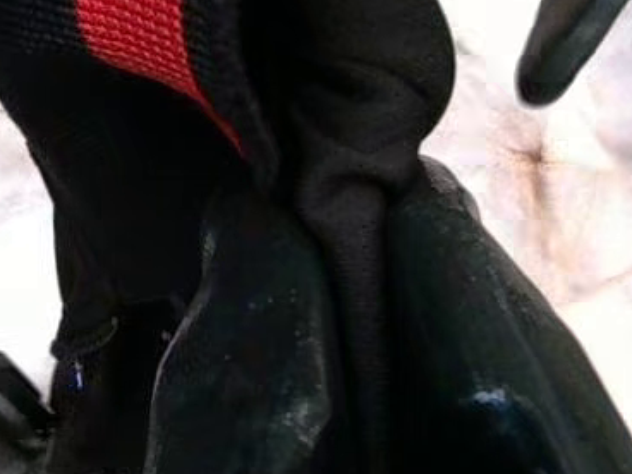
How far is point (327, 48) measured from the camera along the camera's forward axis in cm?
7.0

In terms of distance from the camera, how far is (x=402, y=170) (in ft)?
0.24

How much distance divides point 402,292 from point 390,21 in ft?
0.09

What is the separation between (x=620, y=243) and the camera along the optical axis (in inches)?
39.75

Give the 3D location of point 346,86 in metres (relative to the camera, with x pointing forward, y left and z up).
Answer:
(0.071, -0.003, 0.016)

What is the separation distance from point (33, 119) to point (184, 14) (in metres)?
0.04

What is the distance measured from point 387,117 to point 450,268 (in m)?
0.02

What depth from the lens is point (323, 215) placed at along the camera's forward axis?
0.230 feet

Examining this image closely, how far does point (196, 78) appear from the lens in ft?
0.23

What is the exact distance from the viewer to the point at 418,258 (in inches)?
2.63

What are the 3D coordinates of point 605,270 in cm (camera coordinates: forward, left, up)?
(99.1, -40.6, -4.7)

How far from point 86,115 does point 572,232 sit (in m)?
0.99

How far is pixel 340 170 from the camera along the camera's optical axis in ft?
0.23

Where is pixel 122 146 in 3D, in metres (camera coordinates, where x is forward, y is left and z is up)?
(0.090, 0.026, 0.012)

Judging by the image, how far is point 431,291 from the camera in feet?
0.21

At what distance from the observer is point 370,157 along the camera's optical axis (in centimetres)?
7.3
